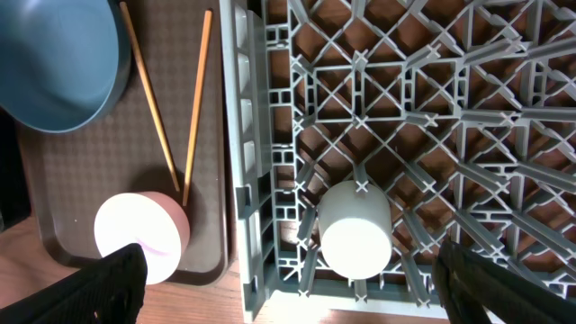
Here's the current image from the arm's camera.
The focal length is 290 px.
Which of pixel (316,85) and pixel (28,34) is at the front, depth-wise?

Pixel (316,85).

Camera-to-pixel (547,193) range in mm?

About 291 millimetres.

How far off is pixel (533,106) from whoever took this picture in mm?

About 277 millimetres.

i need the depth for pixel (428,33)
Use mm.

About 295 millimetres.

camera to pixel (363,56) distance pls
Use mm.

About 298 millimetres.

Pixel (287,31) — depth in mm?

About 318 millimetres.

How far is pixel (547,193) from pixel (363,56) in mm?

About 231 millimetres.

